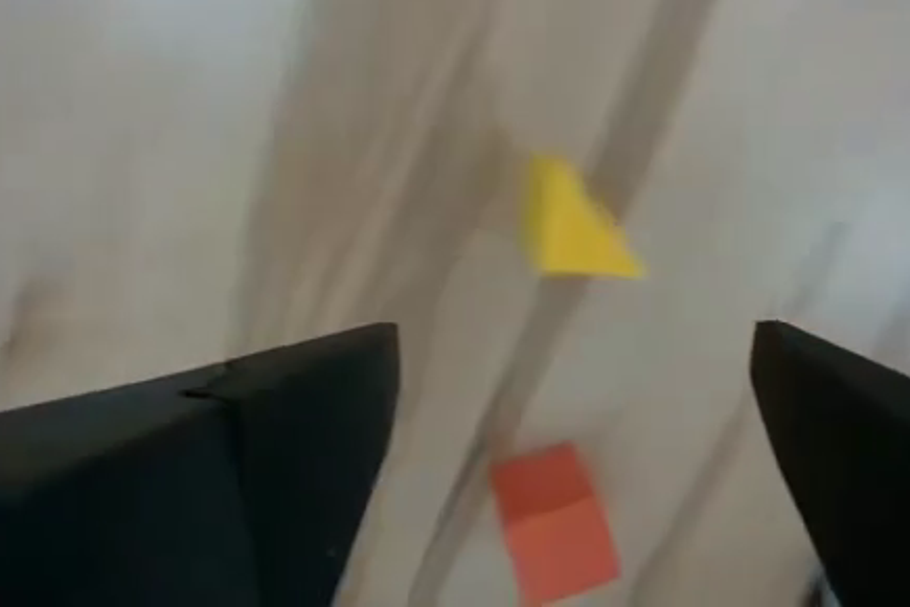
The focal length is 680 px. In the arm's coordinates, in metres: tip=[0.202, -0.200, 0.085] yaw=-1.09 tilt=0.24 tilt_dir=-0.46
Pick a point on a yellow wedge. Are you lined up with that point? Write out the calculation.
Yellow wedge: at (574, 225)
Where the gripper would land: (488, 233)
Error right in the image ≈ 0.018 m
Error up in the image ≈ 0.008 m
Image right, in the arm's axes = (cos(yaw), sin(yaw)) = (cos(-1.09), sin(-1.09)) = (0.462, -0.887)
Image up, in the arm's axes = (-sin(yaw), cos(yaw)) = (0.887, 0.462)
Move = error right × image right + error up × image up = 0.018 × (0.462, -0.887) + 0.008 × (0.887, 0.462) = (0.015, -0.012) m
Target = tip + move = (0.202, -0.200) + (0.015, -0.012) = (0.217, -0.212) m
Length of the move = √(0.015² + (-0.012)²) = 0.019 m
Lined up (within 0.02 m)? 0.019 < 0.02, so yes
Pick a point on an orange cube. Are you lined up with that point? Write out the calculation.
Orange cube: at (551, 522)
Where the gripper would land: (488, 233)
Error right in the image ≈ 0.013 m
Error up in the image ≈ -0.081 m
Image right, in the arm's axes = (cos(yaw), sin(yaw)) = (cos(-1.09), sin(-1.09)) = (0.462, -0.887)
Image up, in the arm's axes = (-sin(yaw), cos(yaw)) = (0.887, 0.462)
Move = error right × image right + error up × image up = 0.013 × (0.462, -0.887) + (-0.081) × (0.887, 0.462) = (-0.066, -0.049) m
Target = tip + move = (0.202, -0.200) + (-0.066, -0.049) = (0.136, -0.249) m
Length of the move = √((-0.066)² + (-0.049)²) = 0.082 m
Lined up (within 0.02 m)? 0.082 ≥ 0.02, so no
